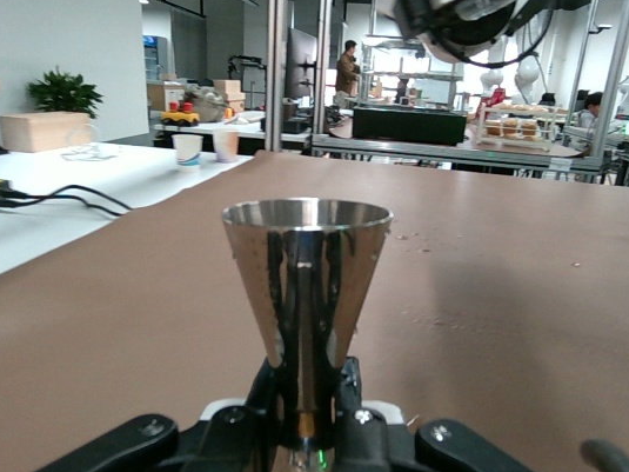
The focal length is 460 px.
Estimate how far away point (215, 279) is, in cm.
51.8
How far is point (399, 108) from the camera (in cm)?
200.7
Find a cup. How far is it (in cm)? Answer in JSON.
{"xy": [187, 145], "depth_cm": 110.6}
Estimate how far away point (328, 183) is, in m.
1.04
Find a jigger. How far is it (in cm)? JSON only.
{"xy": [305, 251], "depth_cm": 10.3}
